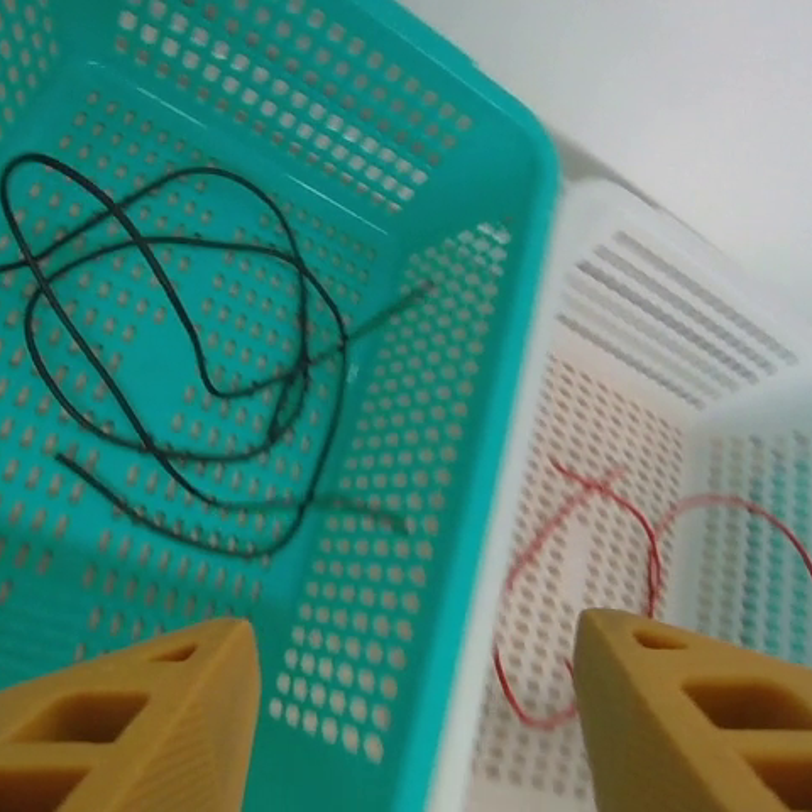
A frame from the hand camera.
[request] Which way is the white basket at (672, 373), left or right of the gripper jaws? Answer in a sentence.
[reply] The side of the gripper that the white basket at (672, 373) is on is the right.
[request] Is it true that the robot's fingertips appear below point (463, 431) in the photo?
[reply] Yes.
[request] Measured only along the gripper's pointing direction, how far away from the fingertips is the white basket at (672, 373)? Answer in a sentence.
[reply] In the pointing direction, the distance still to close between the jaws and the white basket at (672, 373) is 350 mm.
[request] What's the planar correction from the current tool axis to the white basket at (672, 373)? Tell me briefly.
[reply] Move 182 mm right and 110 mm down.
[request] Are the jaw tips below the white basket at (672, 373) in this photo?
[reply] Yes.
